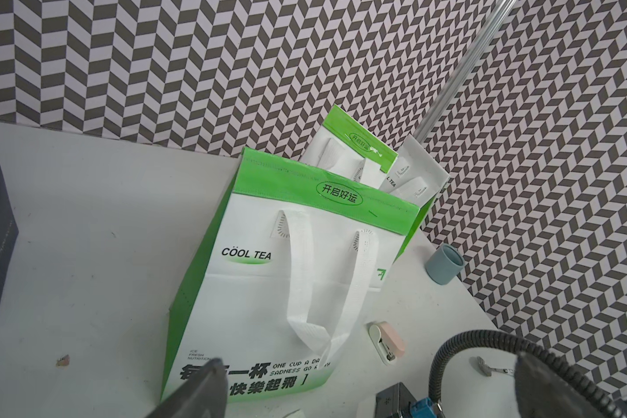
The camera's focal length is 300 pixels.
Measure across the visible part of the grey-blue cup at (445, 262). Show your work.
True size: about 10.3 cm
Edges: (432, 280), (456, 249)
Size in pixels = sqrt((456 - 432)^2 + (280 - 249)^2) = 39 px
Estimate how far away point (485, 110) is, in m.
0.845
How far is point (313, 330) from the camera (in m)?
0.286
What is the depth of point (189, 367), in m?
0.286
